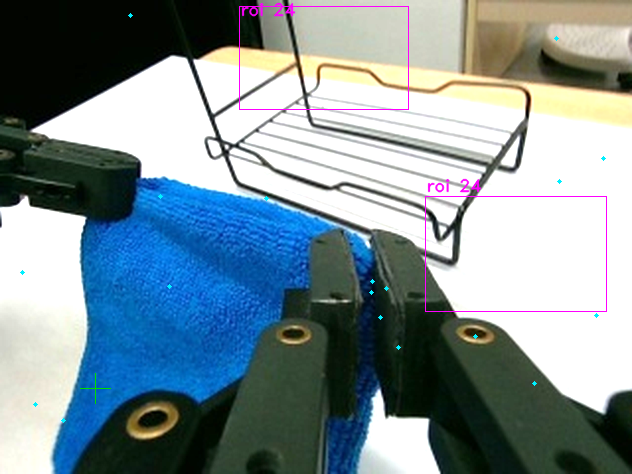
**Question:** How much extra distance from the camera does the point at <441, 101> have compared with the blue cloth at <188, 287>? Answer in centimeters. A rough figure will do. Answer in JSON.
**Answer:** {"estimate_cm": 26}

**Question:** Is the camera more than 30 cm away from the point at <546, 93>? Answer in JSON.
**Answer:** {"estimate": true}

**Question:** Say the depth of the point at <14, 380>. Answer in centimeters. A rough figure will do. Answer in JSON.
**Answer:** {"estimate_cm": 26}

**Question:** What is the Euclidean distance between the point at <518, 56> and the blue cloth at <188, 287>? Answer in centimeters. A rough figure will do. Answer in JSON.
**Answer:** {"estimate_cm": 200}

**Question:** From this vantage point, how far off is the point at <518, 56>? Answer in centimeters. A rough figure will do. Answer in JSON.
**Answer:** {"estimate_cm": 177}

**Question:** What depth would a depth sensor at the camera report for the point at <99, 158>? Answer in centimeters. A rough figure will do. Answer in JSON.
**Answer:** {"estimate_cm": 18}

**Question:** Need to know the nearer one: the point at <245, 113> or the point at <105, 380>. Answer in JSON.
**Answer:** {"estimate": "point at <105, 380>"}

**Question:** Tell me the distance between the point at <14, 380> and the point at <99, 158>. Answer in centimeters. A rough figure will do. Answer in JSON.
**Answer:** {"estimate_cm": 17}

